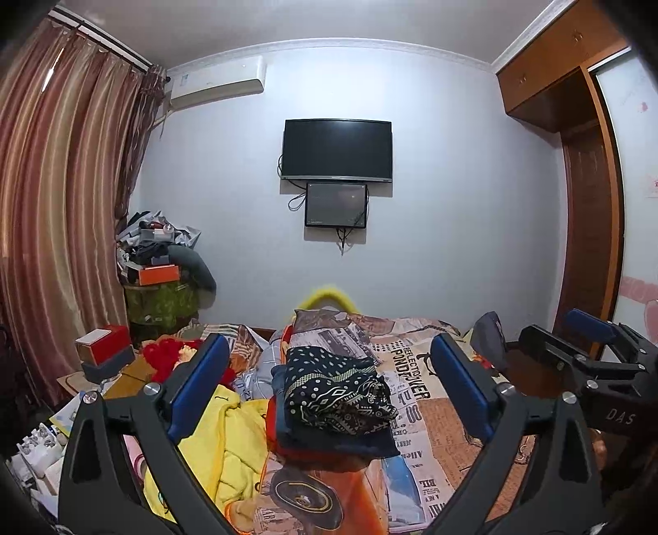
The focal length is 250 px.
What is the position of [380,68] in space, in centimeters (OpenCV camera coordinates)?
(38.5, -151.0, 147.9)

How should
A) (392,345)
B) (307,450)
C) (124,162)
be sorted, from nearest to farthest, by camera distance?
(307,450)
(392,345)
(124,162)

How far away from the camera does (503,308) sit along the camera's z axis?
1708mm

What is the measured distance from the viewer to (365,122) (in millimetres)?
1496

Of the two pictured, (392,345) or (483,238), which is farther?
(483,238)

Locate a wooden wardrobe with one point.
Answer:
[588,206]

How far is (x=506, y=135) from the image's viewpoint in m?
1.499

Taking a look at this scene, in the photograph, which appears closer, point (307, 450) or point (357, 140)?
point (307, 450)

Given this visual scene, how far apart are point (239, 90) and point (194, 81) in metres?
0.434

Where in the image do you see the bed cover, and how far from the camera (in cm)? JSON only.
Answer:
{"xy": [411, 395], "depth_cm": 56.2}

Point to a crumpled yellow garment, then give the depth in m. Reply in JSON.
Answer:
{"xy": [230, 445], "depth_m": 0.386}

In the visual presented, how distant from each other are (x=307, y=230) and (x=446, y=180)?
1054 millimetres

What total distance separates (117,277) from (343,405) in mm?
1765

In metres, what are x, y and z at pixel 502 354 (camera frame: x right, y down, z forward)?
(1.243, 0.637, 1.428)

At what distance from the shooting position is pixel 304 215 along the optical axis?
1.683m

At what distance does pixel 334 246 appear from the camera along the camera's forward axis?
5.593ft

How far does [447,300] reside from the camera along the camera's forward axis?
1.718 meters

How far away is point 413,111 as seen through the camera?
152.6 cm

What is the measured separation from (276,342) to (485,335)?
1483 millimetres

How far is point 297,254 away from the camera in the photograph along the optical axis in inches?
67.87
